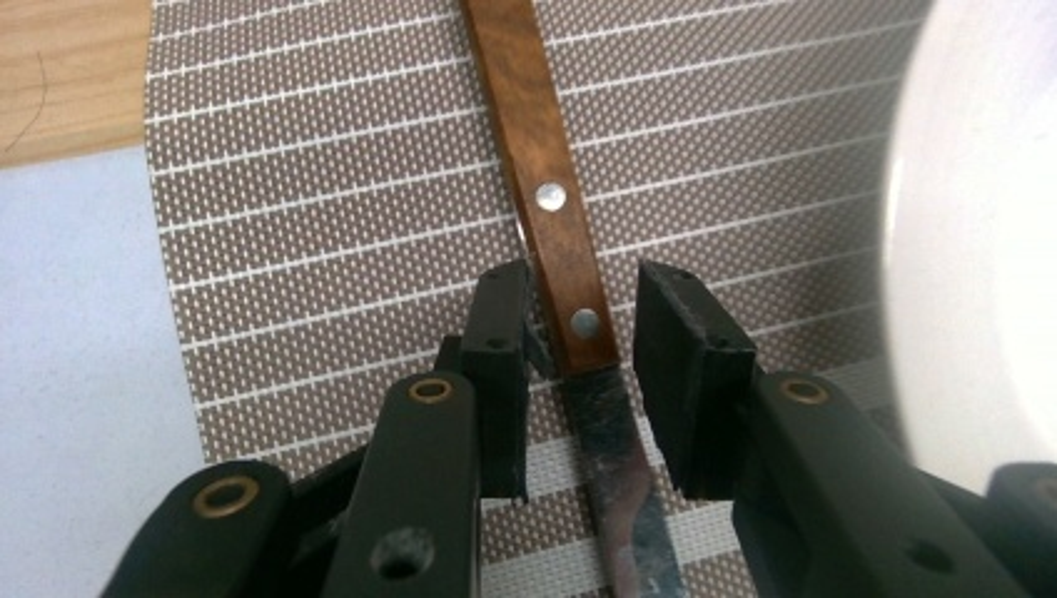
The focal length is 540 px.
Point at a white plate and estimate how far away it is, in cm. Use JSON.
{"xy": [970, 203], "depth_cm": 9.7}
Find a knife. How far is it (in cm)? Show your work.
Location: (639, 564)
Endpoints: (541, 305), (601, 290)
Span in pixels = √((601 − 541)² + (305 − 290)²) = 62 px
True span ≈ 1.2 cm
Distance = focal length × true span / span in pixels = 540 × 1.2 / 62 = 10.5 cm
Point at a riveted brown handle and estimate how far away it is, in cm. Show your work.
Location: (514, 56)
Endpoints: (511, 190), (574, 174)
Span in pixels = √((574 − 511)² + (190 − 174)²) = 65 px
True span ≈ 1.3 cm
Distance = focal length × true span / span in pixels = 540 × 1.3 / 65 = 10.8 cm
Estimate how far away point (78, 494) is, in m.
0.112
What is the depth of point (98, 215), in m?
0.116
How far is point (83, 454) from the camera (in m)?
0.112
